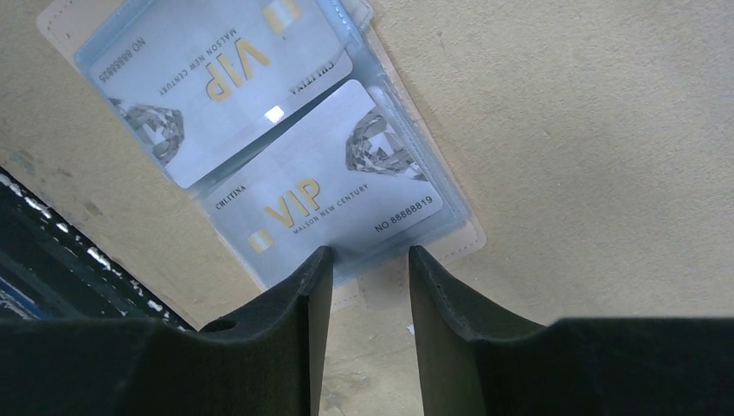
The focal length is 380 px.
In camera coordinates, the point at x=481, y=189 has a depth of 5.7 in.
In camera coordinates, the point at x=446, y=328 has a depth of 2.8 in.
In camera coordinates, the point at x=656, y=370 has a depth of 1.2 in.
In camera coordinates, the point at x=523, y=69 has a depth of 5.0 in.
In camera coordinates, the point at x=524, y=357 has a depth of 1.7 in.
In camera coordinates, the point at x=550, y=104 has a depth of 5.1 in.
